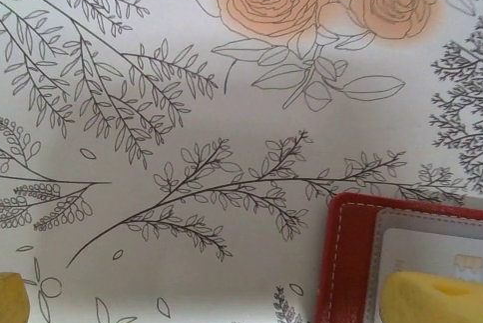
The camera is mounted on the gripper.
1. Relative to where the hand is now, is the red cover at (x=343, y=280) left or right?
a: left
b: right
b
2. Need depth of the red cover from the camera.
a: 12.2 centimetres
b: 5.8 centimetres
c: 2.8 centimetres
a
